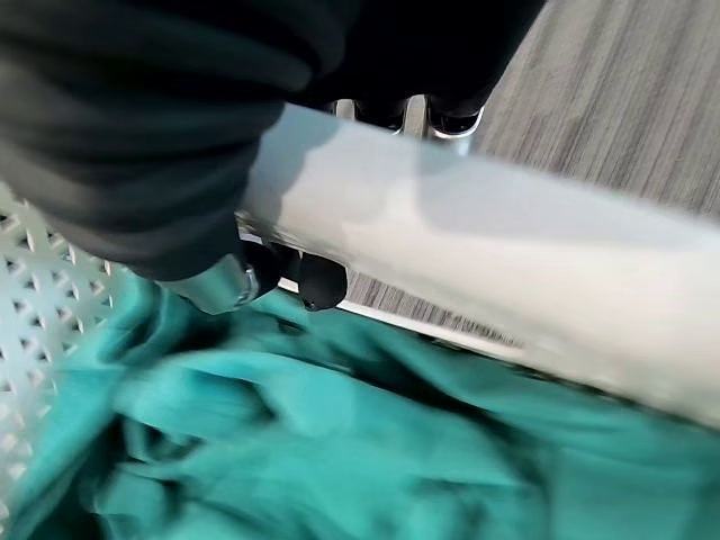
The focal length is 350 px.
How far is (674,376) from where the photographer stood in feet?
0.200

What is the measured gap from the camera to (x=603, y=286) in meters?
0.061

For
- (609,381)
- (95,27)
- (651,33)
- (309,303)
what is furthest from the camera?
(651,33)

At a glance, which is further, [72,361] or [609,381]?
[72,361]

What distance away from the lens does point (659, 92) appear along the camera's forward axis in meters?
0.511

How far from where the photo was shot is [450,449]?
119mm

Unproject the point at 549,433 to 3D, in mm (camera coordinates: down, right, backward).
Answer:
(49, 68, -116)

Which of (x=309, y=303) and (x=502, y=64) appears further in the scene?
(x=309, y=303)

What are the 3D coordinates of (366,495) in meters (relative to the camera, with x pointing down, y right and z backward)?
(0.075, 0.009, -0.126)

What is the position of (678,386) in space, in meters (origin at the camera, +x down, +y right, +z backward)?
(0.018, 0.060, -0.062)

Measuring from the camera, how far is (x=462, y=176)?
0.067 m

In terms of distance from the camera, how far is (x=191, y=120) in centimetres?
4.7

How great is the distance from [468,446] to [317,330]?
0.215ft

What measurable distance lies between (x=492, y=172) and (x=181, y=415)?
0.449ft

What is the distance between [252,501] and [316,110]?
140 millimetres

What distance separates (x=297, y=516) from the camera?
0.135 m

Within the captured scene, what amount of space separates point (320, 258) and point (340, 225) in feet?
0.062

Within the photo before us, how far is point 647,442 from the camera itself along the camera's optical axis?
10.6 centimetres

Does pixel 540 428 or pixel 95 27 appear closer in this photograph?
pixel 95 27

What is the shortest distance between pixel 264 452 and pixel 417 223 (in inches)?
4.27

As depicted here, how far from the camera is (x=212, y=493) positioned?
0.144 m

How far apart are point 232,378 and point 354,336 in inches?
1.97

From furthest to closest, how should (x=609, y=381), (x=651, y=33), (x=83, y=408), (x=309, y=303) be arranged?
1. (x=651, y=33)
2. (x=83, y=408)
3. (x=309, y=303)
4. (x=609, y=381)
